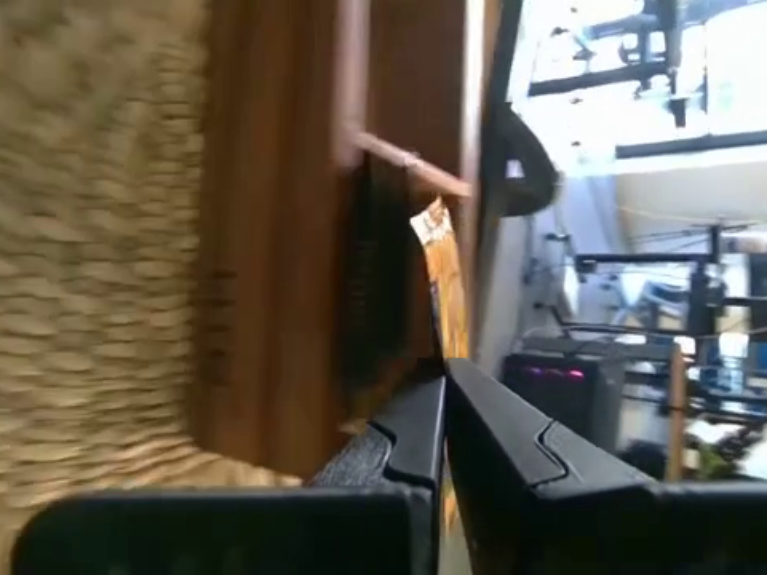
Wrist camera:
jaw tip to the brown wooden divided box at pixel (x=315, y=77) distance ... 7.8 cm
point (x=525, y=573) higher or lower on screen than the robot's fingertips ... lower
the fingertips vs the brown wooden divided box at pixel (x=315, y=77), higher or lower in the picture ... lower
